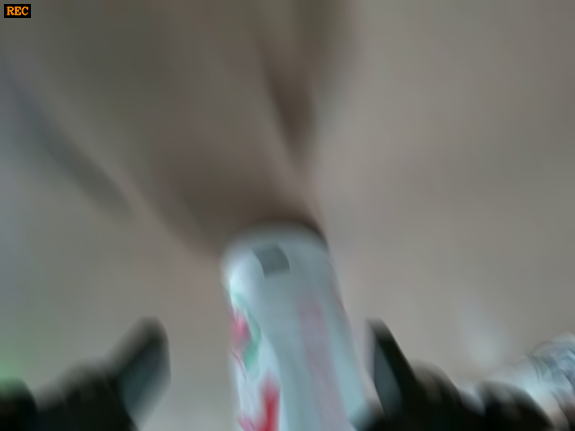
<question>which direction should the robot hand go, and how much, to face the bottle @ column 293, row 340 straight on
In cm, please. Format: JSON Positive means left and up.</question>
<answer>{"left_cm": -1.0, "up_cm": -0.4}</answer>
